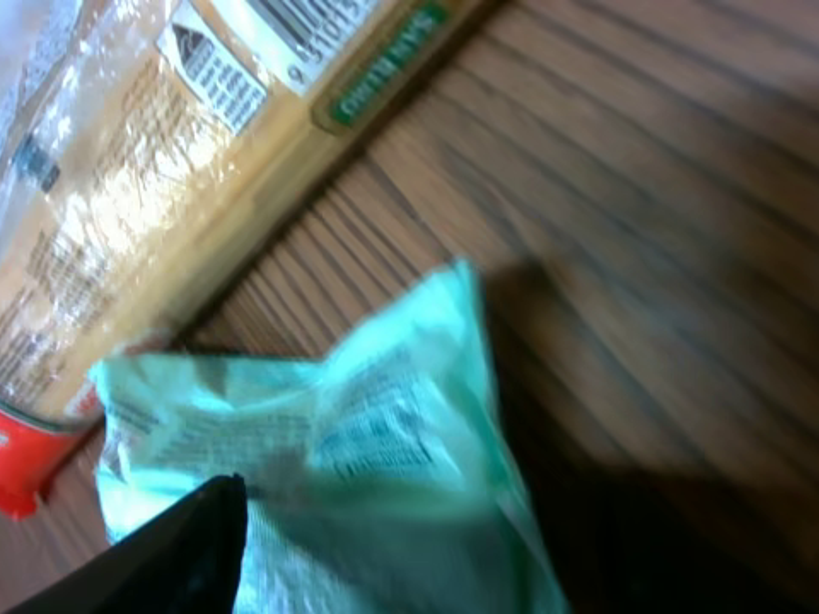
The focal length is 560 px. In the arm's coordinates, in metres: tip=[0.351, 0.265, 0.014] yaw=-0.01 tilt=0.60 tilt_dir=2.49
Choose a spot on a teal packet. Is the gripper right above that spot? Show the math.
Teal packet: pixel (391, 529)
Where the gripper would land: (425, 508)
Error right in the image ≈ 0.001 m
Error up in the image ≈ 0.001 m
Image right, in the arm's axes = (cos(yaw), sin(yaw)) = (cos(-0.01), sin(-0.01)) = (1.000, -0.010)
Image up, in the arm's axes = (-sin(yaw), cos(yaw)) = (0.010, 1.000)
Move = error right × image right + error up × image up = 0.001 × (1.000, -0.010) + 0.001 × (0.010, 1.000) = (0.001, 0.001) m
Goal = tip + move = (0.351, 0.265) + (0.001, 0.001) = (0.352, 0.266) m
Length of the move = √(0.001² + 0.001²) = 0.001 m
Lined up (within 0.02 m)? 0.001 < 0.02, so yes
